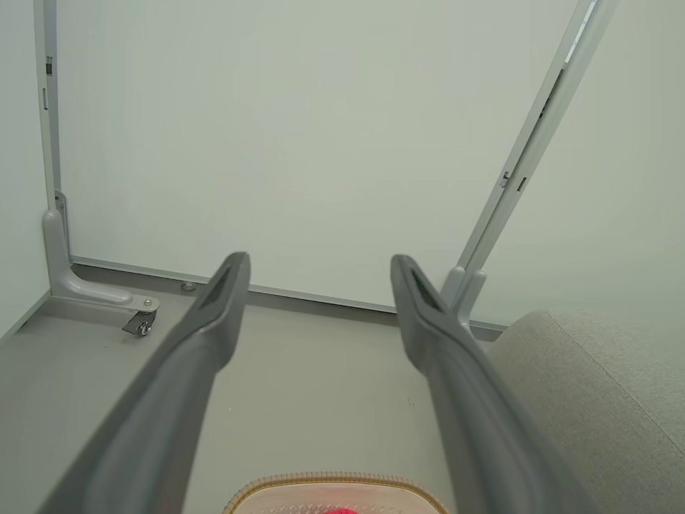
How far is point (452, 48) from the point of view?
68.6cm

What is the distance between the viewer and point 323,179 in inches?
30.50

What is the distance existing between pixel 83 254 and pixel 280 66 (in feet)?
2.032

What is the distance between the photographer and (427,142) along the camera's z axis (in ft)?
2.539

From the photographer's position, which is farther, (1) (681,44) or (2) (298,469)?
(1) (681,44)

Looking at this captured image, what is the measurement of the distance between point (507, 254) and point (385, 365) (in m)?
0.430

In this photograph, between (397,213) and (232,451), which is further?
(397,213)

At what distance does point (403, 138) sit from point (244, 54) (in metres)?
0.362

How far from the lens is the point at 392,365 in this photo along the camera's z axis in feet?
2.926

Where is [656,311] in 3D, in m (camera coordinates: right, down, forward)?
(0.969, 0.169, 1.137)

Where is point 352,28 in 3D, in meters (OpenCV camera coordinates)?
(0.021, -0.426, 0.638)

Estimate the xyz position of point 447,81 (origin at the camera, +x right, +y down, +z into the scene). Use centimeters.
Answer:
(21.5, -35.8, 71.7)

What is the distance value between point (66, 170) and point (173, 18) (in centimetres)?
38.1

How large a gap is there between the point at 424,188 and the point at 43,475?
34.30 inches

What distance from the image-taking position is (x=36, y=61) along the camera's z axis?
18.61 inches

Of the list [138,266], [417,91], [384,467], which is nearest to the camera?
[384,467]

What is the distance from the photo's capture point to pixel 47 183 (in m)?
0.573

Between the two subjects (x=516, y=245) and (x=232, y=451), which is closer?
(x=232, y=451)

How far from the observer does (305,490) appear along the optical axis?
0.448 m

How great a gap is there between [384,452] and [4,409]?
670 mm

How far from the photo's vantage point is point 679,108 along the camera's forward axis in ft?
2.705

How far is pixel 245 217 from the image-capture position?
2.580 feet

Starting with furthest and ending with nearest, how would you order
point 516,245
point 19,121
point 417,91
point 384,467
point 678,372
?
point 516,245 > point 417,91 > point 384,467 > point 678,372 > point 19,121
